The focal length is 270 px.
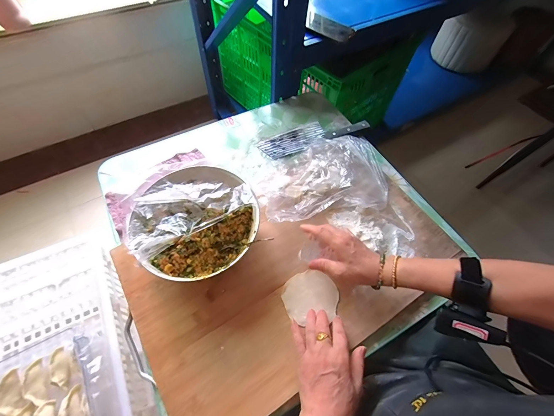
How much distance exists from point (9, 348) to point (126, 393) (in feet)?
0.81

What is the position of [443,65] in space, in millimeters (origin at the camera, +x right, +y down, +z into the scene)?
(877, -748, 1429)

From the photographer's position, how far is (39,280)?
0.57 metres

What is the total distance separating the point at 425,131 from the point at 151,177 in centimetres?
162.9

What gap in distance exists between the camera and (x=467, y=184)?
5.595 feet

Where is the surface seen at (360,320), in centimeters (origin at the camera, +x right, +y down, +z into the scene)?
(13.5, 18.3, 43.9)

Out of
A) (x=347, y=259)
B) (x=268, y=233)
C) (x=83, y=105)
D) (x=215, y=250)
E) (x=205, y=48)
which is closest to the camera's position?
(x=347, y=259)

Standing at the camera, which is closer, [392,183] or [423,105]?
[392,183]

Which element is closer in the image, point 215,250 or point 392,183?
point 215,250

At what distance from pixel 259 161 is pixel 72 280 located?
472 mm

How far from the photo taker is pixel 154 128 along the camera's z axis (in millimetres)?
1304

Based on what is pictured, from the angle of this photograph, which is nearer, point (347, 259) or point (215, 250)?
point (347, 259)

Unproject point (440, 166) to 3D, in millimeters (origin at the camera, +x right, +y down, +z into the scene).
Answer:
(1021, -258, 1695)

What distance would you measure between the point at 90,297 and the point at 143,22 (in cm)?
99.2

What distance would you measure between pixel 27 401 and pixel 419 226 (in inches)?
29.82

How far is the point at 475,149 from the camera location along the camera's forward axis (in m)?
1.57

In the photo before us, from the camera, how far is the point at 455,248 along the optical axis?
505mm

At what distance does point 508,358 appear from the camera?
2.710 ft

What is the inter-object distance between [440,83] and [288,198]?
4.647ft

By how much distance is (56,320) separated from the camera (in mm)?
540

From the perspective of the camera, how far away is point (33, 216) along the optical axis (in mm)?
1093

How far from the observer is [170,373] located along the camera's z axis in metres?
0.39

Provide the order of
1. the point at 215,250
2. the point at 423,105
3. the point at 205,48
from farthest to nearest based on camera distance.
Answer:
the point at 423,105 → the point at 205,48 → the point at 215,250
